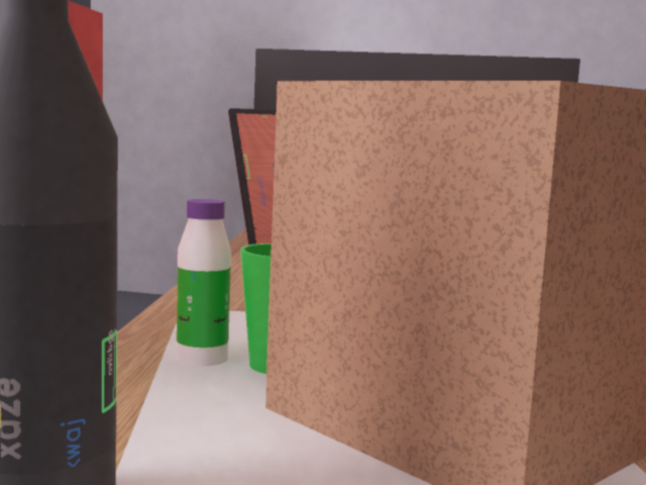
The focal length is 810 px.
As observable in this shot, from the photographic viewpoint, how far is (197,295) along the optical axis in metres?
0.63

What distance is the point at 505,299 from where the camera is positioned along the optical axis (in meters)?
0.41

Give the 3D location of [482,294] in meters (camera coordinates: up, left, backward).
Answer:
(-0.027, -0.082, -0.419)

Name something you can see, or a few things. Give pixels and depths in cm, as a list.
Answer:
- bottle (203, 286): 62.7 cm

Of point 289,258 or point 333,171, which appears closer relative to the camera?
point 333,171

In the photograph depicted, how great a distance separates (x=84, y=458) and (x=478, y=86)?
0.856ft

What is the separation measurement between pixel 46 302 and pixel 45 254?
0.069 ft

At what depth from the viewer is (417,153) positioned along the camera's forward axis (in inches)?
17.42

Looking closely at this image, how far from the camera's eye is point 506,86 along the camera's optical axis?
15.74 inches

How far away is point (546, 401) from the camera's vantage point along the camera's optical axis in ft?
1.36

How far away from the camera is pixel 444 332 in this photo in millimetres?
439

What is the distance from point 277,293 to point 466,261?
15.5cm

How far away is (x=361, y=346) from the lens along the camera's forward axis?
48.4 centimetres

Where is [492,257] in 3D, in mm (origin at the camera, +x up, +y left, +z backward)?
(-7, -85, -413)

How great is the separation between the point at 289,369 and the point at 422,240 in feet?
0.47

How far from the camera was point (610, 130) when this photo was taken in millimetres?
418
